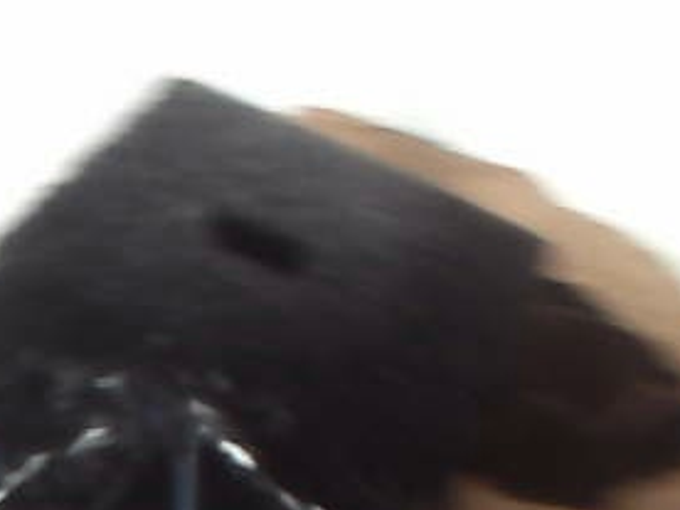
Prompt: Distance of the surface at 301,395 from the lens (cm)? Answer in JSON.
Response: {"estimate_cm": 13.5}

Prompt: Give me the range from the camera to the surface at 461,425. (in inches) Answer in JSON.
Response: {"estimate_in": 5.5}

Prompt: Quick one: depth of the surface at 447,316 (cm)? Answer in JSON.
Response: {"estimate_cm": 15.0}

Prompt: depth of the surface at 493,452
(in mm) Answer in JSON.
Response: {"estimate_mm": 173}

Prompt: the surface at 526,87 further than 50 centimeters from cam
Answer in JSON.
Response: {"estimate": false}

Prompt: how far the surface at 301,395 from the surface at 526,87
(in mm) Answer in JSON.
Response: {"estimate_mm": 120}

